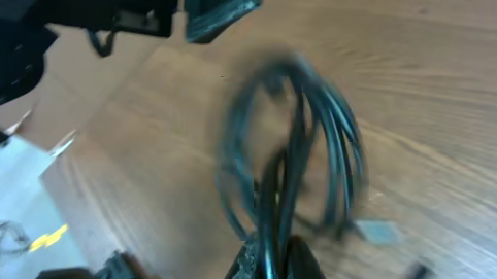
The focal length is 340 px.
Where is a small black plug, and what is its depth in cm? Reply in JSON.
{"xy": [416, 276], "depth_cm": 35.1}
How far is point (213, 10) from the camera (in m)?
0.219
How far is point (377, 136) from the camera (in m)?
0.462
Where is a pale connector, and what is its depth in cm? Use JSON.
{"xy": [374, 233], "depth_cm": 39.3}
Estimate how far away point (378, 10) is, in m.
0.598
